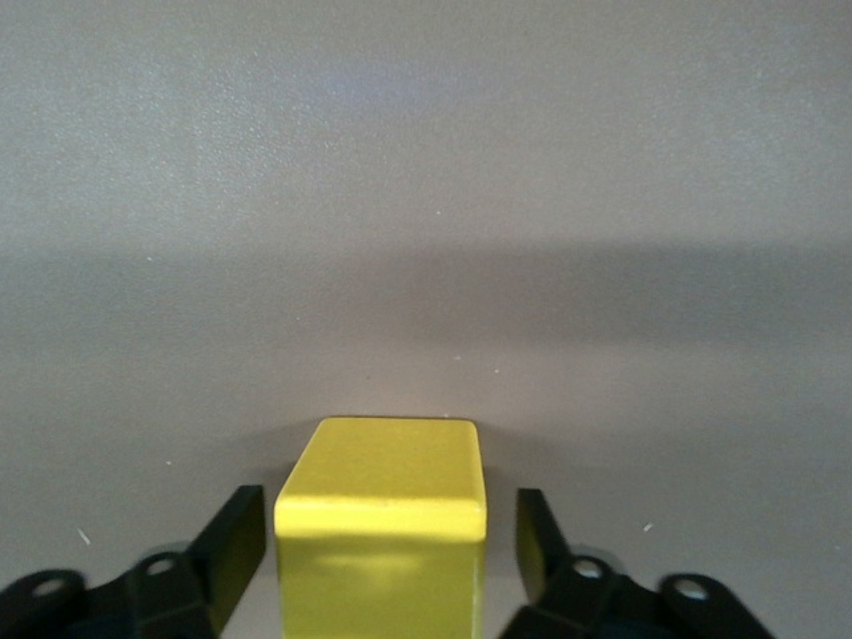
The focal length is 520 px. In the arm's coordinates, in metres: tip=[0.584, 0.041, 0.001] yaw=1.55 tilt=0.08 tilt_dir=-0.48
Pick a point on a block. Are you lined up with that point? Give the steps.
Block: at (380, 511)
Spot straight below the gripper: (395, 509)
Offset right in the image ≈ 0.002 m
Offset up in the image ≈ 0.024 m
Image right, in the arm's axes = (cos(yaw), sin(yaw)) = (cos(1.55), sin(1.55)) = (0.021, 1.000)
Image up, in the arm's axes = (-sin(yaw), cos(yaw)) = (-1.000, 0.021)
Move = offset right × image right + offset up × image up = 0.002 × (0.021, 1.000) + 0.024 × (-1.000, 0.021) = (-0.024, 0.003) m
Target = tip + move = (0.584, 0.041) + (-0.024, 0.003) = (0.560, 0.044) m
Length of the move = √((-0.024)² + 0.003²) = 0.024 m
Lined up (within 0.02 m)? 0.024 ≥ 0.02, so no
